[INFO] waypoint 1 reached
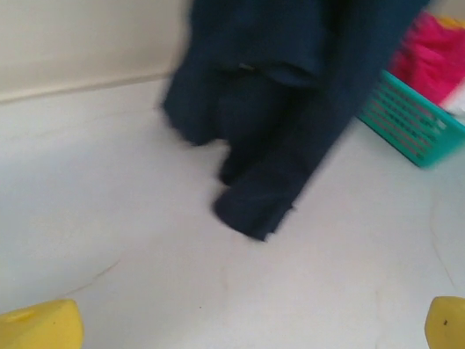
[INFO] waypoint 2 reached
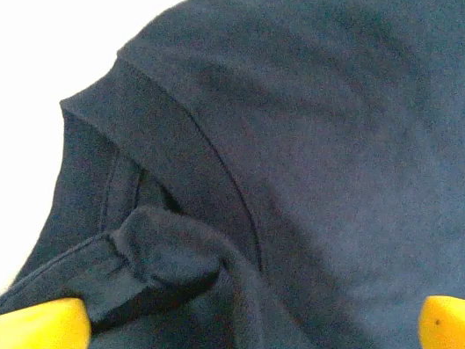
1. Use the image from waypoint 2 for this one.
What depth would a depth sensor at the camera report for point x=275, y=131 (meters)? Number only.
0.130
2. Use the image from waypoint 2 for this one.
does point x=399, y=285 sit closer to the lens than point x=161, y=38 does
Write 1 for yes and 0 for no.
0
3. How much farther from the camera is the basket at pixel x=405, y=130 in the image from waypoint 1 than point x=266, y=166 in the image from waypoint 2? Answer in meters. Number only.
0.379
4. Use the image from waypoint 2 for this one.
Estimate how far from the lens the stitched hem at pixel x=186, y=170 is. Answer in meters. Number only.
0.123
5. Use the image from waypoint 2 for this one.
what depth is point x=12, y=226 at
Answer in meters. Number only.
0.120
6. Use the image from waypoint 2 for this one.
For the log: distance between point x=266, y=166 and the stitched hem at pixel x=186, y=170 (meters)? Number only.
0.030
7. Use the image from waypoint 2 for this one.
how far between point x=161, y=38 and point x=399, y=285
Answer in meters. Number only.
0.136
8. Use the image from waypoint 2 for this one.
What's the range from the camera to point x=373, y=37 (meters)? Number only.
0.132
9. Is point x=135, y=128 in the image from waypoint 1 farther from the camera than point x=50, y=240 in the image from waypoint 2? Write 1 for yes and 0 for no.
1
